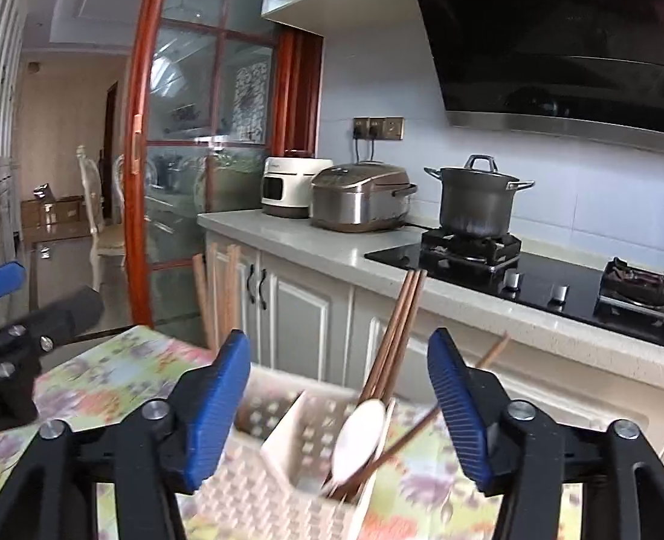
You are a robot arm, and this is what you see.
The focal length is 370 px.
Would you say the surface at (113, 303) sits under 100 cm away from the camera?
a: No
b: Yes
Answer:
a
Find the depth of the surface at (96, 465).
a: 6.5 cm
b: 9.7 cm
Answer:
a
Let me know whether the surface at (633, 305) is farther from the camera than 41 cm.
a: No
b: Yes
Answer:
b
For this image, determine the depth of the surface at (368, 528).
a: 9.7 cm
b: 16.9 cm
c: 29.3 cm
Answer:
c
Let me check the distance from the surface at (96, 465) to the surface at (113, 303).
a: 279.3 cm
b: 68.8 cm
c: 34.2 cm
d: 138.7 cm
Answer:
a
Need depth of the surface at (276, 0) from the camera.
a: 119.7 cm
b: 55.4 cm
c: 258.5 cm
d: 558.3 cm
Answer:
a
How long would a straight line from the surface at (368, 528) to the surface at (633, 305) be?
a: 66.1 cm
b: 128.3 cm
c: 34.1 cm
d: 248.7 cm
Answer:
a
Give me the depth of the surface at (598, 282).
a: 42.2 cm
b: 74.8 cm
c: 13.4 cm
d: 23.8 cm
Answer:
b
